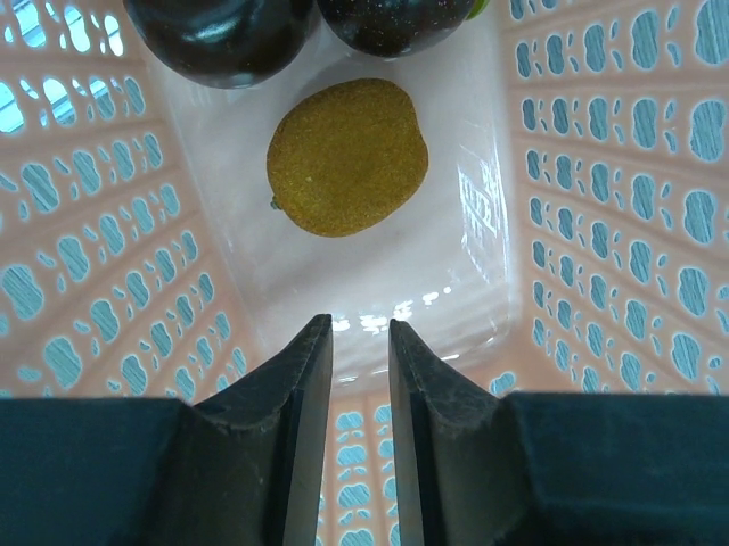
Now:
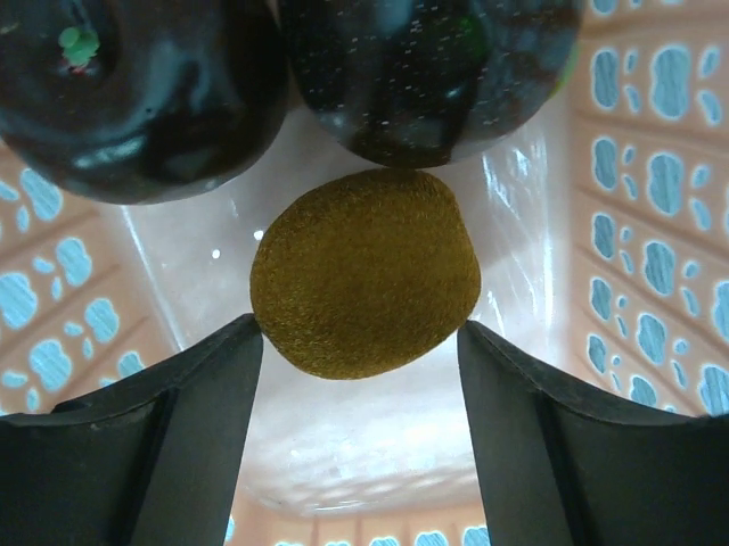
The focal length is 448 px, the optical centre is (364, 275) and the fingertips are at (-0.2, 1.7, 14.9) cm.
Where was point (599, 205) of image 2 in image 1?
[524, 92]
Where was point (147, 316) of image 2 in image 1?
[197, 211]
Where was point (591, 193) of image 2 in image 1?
[518, 86]
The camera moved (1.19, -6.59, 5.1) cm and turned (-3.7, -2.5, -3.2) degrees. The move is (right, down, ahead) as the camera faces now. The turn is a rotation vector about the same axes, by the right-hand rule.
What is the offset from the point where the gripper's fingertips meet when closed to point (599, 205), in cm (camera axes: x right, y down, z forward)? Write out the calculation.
In image 1: (524, 92)
Lens distortion: small
Corrected for the turn = (524, 92) rotated by (3.7, 2.5, 3.2) degrees = (563, 64)
Parallax in y = 64 - 205 = -141 px
Pixels from centre = 64 - 275 = -211 px
Depth = (focal length * move down - pixels from centre * move ahead) / parallax = (448 * (-6.59) - (-211) * 5.1) / (-141) = (-2952.32 - (-1076.1)) / (-141) = -1876.22 / (-141) = 13.3 cm
Right of the camera = (x - centre x) * depth / focal length = (599 - 364) * 13.3 / 448 = 7.0 cm
Down from the camera = (y - centre y) * depth / focal length = (205 - 275) * 13.3 / 448 = -2.1 cm
From the fingertips = (right, down, depth) - fingertips = (7.0, -2.1, 13.3) - (-0.2, 1.7, 14.9) = (7.2, -3.8, -1.6) cm
Between the fingers? no
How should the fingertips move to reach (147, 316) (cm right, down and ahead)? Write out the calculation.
In image 1: (197, 211)
Lens distortion: small
Corrected for the turn = (197, 211) rotated by (3.7, 2.5, 3.2) degrees = (222, 174)
Parallax in y = 174 - 316 = -142 px
Pixels from centre = 174 - 275 = -101 px
Depth = (focal length * move down - pixels from centre * move ahead) / parallax = (448 * (-6.59) - (-101) * 5.1) / (-142) = (-2952.32 - (-515.1)) / (-142) = -2437.22 / (-142) = 17.2 cm
Right of the camera = (x - centre x) * depth / focal length = (147 - 364) * 17.2 / 448 = -8.3 cm
Down from the camera = (y - centre y) * depth / focal length = (316 - 275) * 17.2 / 448 = 1.6 cm
From the fingertips = (right, down, depth) - fingertips = (-8.3, 1.6, 17.2) - (-0.2, 1.7, 14.9) = (-8.1, -0.1, 2.3) cm
Between the fingers? no
